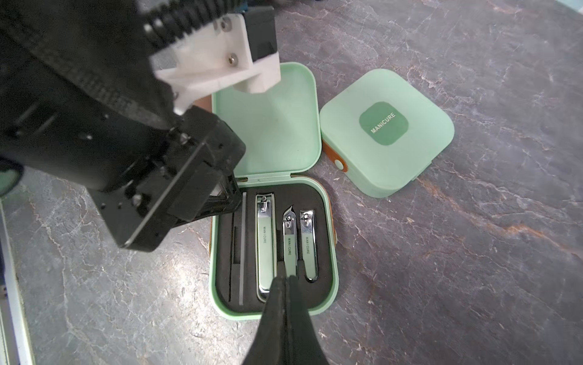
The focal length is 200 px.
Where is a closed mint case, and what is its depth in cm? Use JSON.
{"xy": [419, 141], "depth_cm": 19.5}
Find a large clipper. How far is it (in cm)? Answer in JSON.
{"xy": [265, 243], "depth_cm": 18.3}
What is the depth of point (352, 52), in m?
0.28
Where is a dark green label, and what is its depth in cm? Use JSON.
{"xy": [382, 123], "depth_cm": 20.4}
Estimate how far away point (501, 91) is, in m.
0.24
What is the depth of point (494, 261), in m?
0.18
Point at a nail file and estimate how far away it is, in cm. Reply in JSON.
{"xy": [242, 246], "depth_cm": 18.3}
